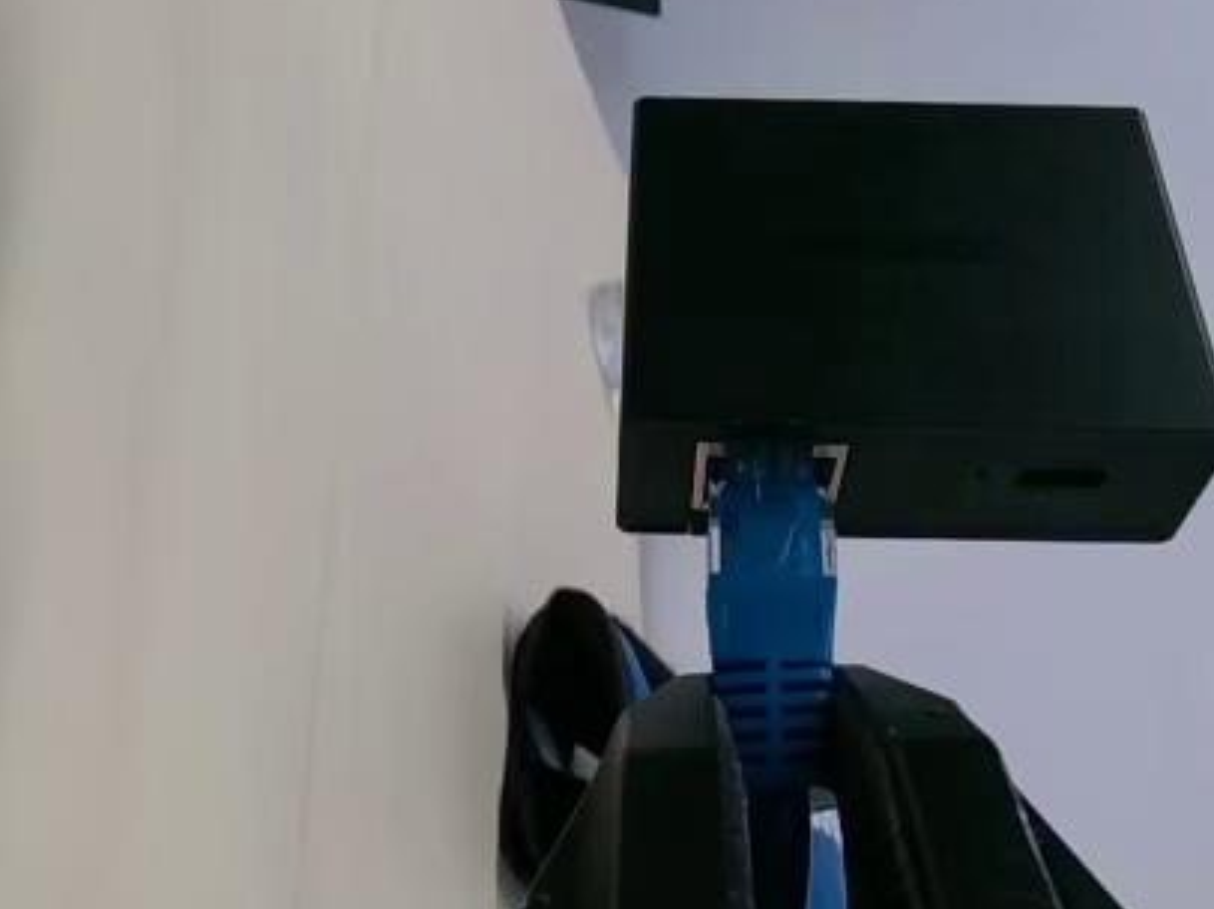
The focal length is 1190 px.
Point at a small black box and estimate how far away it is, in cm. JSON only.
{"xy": [910, 309], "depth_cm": 10.9}
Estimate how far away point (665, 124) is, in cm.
12.3
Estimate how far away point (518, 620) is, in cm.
50.6
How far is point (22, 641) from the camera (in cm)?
21.6
